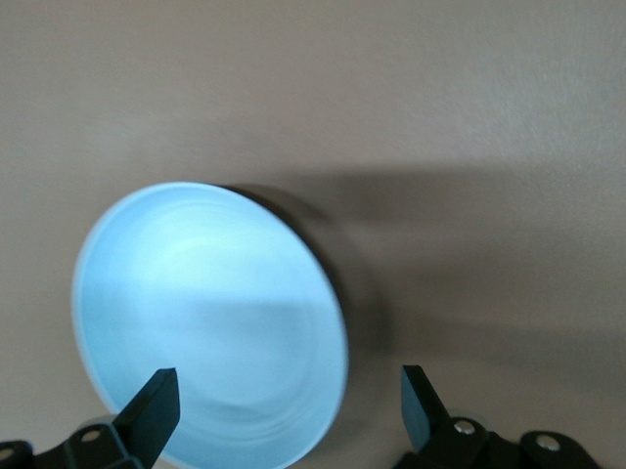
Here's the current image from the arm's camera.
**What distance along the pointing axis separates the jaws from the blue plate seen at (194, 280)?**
10.6 cm

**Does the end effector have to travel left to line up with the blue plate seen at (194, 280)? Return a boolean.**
True

